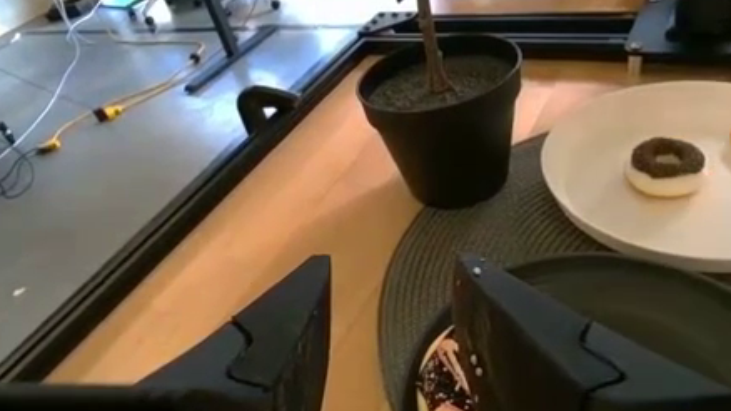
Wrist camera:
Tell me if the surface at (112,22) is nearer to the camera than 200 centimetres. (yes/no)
No.
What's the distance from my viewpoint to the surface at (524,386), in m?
0.08 metres.
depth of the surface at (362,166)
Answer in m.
0.50 metres.
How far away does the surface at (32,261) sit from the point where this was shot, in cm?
203 centimetres.
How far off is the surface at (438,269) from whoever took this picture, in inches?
15 inches.
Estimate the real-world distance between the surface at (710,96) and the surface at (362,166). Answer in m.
0.29 metres.
